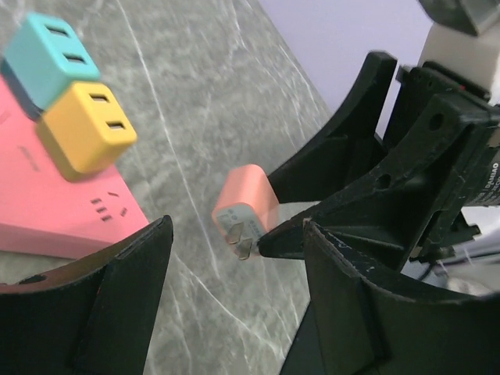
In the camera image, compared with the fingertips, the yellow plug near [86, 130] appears higher.
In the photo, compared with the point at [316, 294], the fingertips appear higher.
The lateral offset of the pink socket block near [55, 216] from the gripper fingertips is 0.102 meters left.
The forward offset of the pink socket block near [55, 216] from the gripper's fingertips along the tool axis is 0.013 meters.
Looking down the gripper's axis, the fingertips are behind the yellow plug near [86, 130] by 0.045 meters.
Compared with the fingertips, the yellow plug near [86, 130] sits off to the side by 0.081 meters left.
